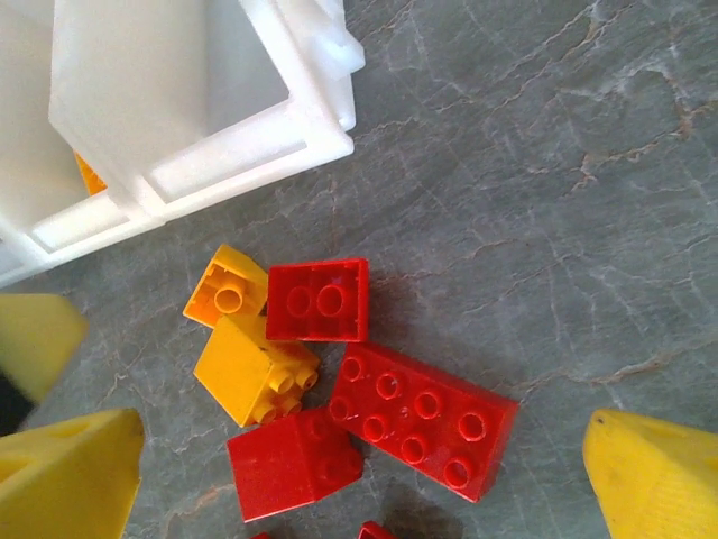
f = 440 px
In the image, is the red studded plastic brick at pixel (318, 302) down or up with respect to the red lego at pixel (290, 463)? up
In the picture, do the jaws of the gripper sit to the left or to the right of the red lego at pixel (290, 463)? right
Is the yellow brick at pixel (258, 376) inside the sphere of radius 49 millimeters centered on the gripper fingertips? (yes/no) no
Looking at this photo, which direction (right or left) should the gripper shift to avoid the red studded plastic brick at pixel (318, 302)? right
